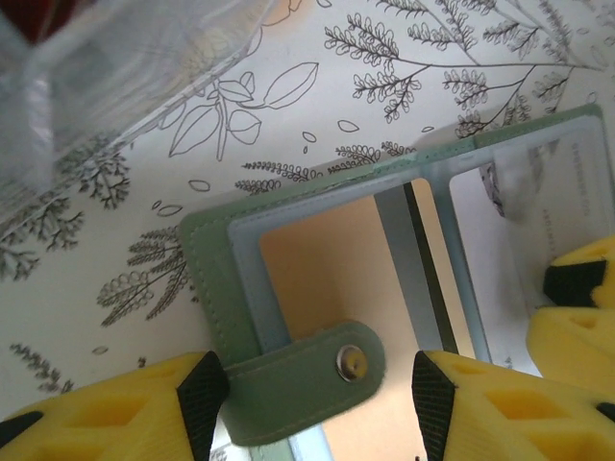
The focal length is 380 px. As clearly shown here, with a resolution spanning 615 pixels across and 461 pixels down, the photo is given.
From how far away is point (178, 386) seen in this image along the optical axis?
71 mm

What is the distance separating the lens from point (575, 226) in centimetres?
12.9

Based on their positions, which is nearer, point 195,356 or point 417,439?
point 195,356

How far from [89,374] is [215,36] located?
3.70 inches

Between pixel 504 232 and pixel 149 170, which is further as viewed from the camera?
pixel 504 232

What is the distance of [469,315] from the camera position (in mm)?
118

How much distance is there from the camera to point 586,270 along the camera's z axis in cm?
11.1

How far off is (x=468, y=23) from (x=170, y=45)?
0.100 metres

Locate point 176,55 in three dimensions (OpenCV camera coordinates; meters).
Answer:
(-0.035, -0.046, 0.097)

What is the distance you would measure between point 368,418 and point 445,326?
3.7cm

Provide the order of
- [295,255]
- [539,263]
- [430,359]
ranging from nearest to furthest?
[430,359] → [295,255] → [539,263]

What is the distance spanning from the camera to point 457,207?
4.61 inches

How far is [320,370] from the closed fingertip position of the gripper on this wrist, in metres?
0.007

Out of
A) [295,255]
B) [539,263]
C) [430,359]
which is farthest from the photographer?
[539,263]

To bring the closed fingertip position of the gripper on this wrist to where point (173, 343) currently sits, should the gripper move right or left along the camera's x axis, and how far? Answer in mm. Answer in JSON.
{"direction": "left", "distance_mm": 39}

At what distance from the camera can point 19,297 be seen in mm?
88

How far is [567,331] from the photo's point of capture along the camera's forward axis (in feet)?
0.292

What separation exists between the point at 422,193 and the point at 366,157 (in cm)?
2.0

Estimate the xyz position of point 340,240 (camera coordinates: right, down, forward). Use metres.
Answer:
(0.008, 0.003, 0.107)

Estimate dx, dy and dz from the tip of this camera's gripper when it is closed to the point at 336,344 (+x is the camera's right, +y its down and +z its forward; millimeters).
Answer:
(5, -4, 7)

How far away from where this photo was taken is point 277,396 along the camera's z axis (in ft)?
0.319

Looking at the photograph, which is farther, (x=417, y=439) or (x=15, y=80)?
(x=417, y=439)

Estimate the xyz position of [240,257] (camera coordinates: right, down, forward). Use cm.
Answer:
(-1.9, 0.7, 10.1)

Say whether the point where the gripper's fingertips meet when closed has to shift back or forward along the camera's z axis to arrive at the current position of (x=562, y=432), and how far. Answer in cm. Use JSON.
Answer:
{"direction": "back", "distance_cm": 3.8}

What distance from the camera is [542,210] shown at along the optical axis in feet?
0.411

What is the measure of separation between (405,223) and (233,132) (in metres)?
0.057

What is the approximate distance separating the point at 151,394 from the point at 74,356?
3.8 cm
